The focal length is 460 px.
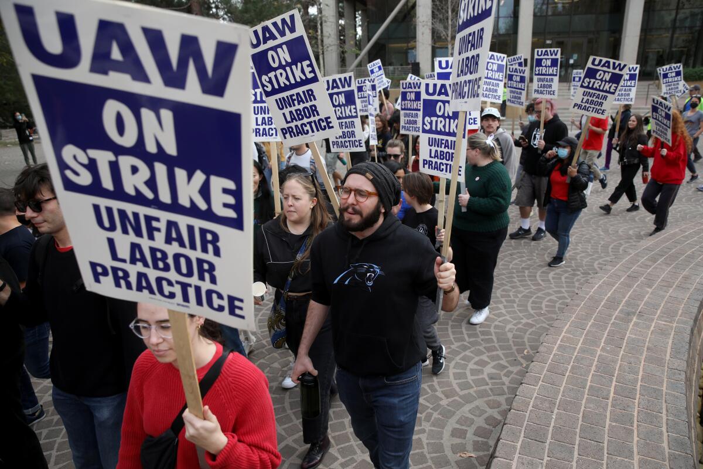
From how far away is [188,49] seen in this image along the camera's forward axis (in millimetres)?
1184

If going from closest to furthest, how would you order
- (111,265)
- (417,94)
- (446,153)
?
1. (111,265)
2. (446,153)
3. (417,94)

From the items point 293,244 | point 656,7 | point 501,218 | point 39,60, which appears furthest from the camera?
point 656,7

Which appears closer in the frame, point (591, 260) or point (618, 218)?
point (591, 260)

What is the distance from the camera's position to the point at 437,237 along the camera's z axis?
3930 millimetres

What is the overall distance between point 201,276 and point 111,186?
382 millimetres

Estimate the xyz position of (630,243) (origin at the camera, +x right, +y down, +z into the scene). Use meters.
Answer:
(4.68, 0.15, 7.74)

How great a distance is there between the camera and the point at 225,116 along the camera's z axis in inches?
49.1

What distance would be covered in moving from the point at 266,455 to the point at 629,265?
5.98 meters

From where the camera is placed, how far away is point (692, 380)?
14.1 feet

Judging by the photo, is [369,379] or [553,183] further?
[553,183]

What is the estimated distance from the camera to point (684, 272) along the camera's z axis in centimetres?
593

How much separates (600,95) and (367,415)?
6118mm

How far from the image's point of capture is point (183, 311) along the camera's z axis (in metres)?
1.50

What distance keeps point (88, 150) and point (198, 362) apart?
0.94 m

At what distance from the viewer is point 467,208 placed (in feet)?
16.3

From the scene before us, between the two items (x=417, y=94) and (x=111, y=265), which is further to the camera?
(x=417, y=94)

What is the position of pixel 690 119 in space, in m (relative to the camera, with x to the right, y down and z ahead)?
(9.04, -3.06, 12.30)

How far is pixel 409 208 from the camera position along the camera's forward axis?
464 centimetres

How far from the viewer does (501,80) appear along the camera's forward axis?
27.2 feet

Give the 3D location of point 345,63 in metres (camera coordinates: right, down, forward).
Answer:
(-0.51, -14.32, 38.50)

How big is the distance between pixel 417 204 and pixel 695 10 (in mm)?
39322

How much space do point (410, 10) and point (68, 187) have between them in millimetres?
38919
